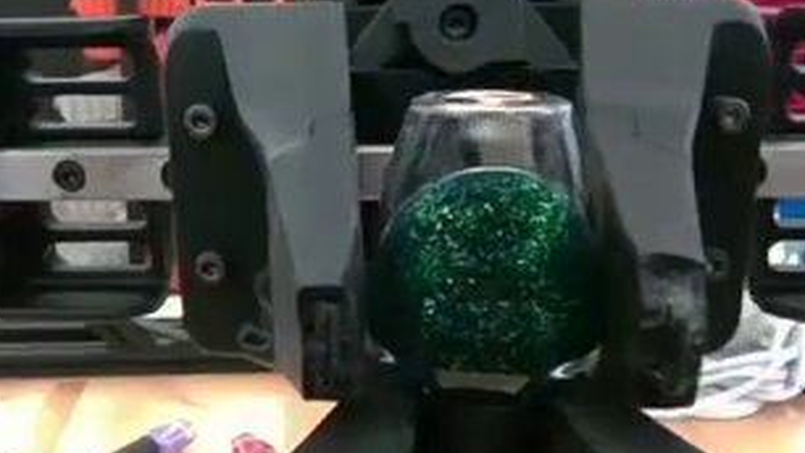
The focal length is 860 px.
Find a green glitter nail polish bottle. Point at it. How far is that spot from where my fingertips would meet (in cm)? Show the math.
Where the fingertips would meet: at (464, 395), depth: about 10.9 cm
Green glitter nail polish bottle: at (480, 288), depth: about 9.0 cm
Ahead = object depth - fingertip depth = 9.0 - 10.9 = -1.9 cm
Right of the fingertips: about 0.0 cm
Down from the fingertips: about -1.5 cm
Distance = sqrt(ahead^2 + right^2 + down^2) = sqrt((-1.9)^2 + 0.0^2 + (-1.5)^2) = 2.4 cm
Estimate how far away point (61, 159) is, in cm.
15.4
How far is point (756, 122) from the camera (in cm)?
13.2
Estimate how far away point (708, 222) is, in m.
0.135
